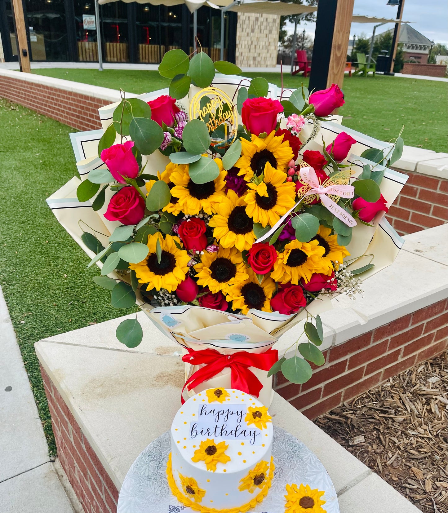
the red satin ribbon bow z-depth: 4.6 feet
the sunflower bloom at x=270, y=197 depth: 3.9 feet
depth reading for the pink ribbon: 3.9 feet
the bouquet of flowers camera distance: 4.0 feet
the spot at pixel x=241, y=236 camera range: 4.0 feet
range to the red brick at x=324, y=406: 7.0 feet
